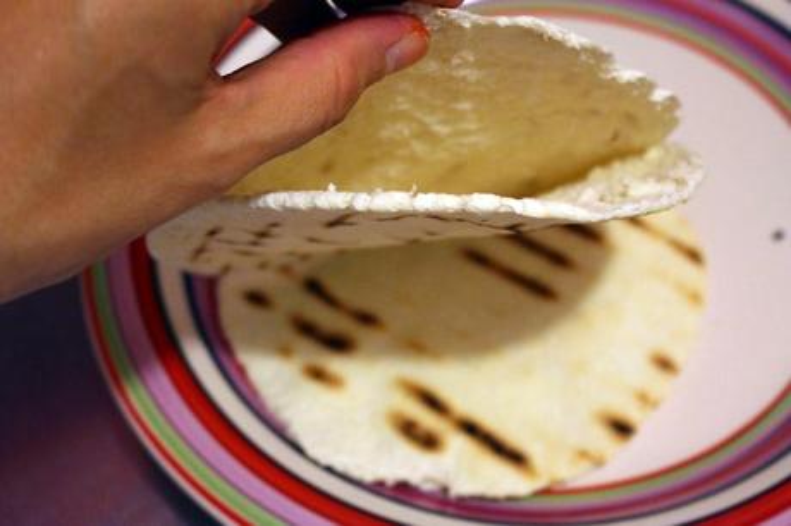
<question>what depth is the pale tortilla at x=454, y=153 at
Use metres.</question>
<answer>The camera is 0.412 m from the pale tortilla at x=454, y=153.</answer>
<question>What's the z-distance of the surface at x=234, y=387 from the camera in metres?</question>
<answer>I'd say 0.453 m.</answer>
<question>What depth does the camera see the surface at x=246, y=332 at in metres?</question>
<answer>Roughly 0.467 m.</answer>
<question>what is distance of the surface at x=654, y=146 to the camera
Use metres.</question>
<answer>Roughly 0.439 m.</answer>
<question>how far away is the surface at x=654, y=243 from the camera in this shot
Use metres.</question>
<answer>It's about 0.474 m away.</answer>
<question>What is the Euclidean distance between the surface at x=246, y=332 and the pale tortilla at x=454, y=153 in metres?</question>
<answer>Roughly 0.095 m.</answer>
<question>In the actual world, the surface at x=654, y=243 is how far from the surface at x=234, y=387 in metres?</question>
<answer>It comes to 0.134 m.</answer>
